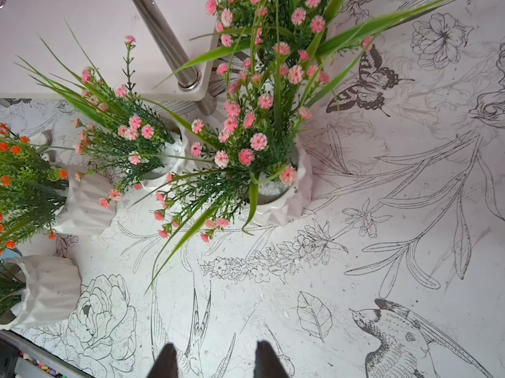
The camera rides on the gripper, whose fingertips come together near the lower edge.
Is the fingertip distance to the white pot seen at <51, 274> shorter than 50 centimeters?

yes

Forward distance along the gripper's pointing direction, fingertips to the pink plant seen at <258, 141>? Tell me briefly.

About 12.3 centimeters along the axis.

which direction should the robot hand go, and how much, to face the pink plant seen at <258, 141> straight on
Answer in a sentence.

Translate 2.8 centimeters to the right and 3.9 centimeters up.

